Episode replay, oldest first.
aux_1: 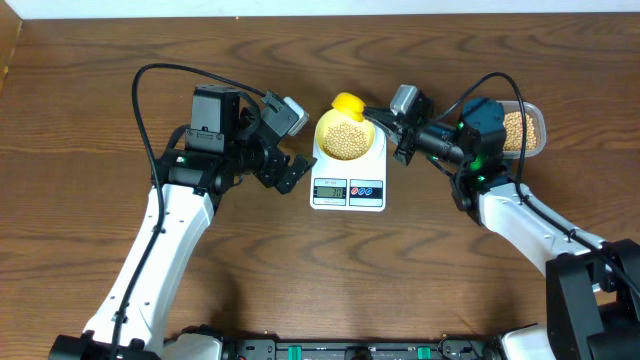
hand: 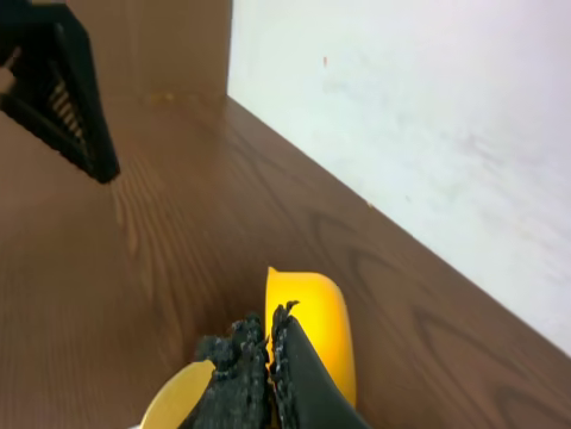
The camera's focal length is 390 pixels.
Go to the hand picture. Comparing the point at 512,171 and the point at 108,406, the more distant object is the point at 512,171.
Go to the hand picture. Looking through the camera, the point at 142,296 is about 38 cm away.
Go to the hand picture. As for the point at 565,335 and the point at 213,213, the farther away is the point at 213,213.
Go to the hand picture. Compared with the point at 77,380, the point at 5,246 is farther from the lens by 11 cm.
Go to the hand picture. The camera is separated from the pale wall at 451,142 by 47 cm.
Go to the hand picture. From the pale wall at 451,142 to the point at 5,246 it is 53 cm.
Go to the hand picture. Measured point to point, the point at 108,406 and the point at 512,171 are 44 cm apart.
